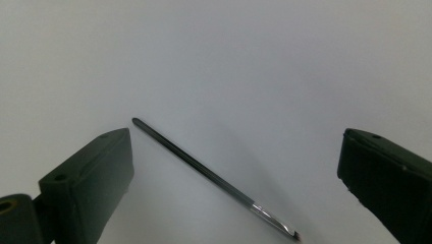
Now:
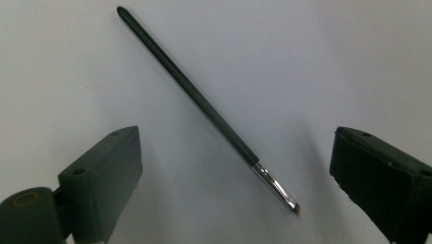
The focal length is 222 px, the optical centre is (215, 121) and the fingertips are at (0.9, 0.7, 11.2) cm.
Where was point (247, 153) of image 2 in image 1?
[242, 197]
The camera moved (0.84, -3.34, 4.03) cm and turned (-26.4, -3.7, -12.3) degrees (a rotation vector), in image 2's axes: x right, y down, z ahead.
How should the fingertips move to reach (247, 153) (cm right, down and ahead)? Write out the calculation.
Same point in image 1: (242, 197)
Lens distortion: small
With the camera's turn undone = (242, 197) rotated by (26.4, 3.7, 12.3) degrees = (250, 98)
Parallax in y = 98 - 153 = -55 px
Pixels from centre = 98 - 121 = -23 px
Depth = (focal length × move down - pixels from centre × move ahead) / parallax = (222 × (-3.34) - (-23) × 4.03) / (-55) = (-741.48 - (-92.69)) / (-55) = -648.79 / (-55) = 11.8 cm
Right of the camera = (x - centre x) × depth / focal length = (247 - 215) × 11.8 / 222 = 1.7 cm
Down from the camera = (y - centre y) × depth / focal length = (153 - 121) × 11.8 / 222 = 1.7 cm
Offset = (right, down, depth) - fingertips = (1.7, 1.7, 11.8) - (0.9, 0.7, 11.2) = (0.8, 1.0, 0.6) cm
Between the fingers? maybe
